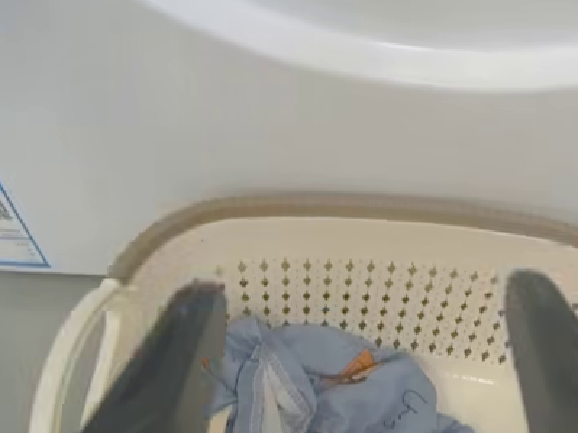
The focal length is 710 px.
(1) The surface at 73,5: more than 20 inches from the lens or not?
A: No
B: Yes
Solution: A
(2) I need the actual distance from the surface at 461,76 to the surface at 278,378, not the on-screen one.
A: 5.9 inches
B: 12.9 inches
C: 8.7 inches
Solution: C
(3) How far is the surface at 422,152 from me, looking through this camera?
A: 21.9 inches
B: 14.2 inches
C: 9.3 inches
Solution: B
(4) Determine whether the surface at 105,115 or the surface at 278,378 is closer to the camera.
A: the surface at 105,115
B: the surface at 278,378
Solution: A
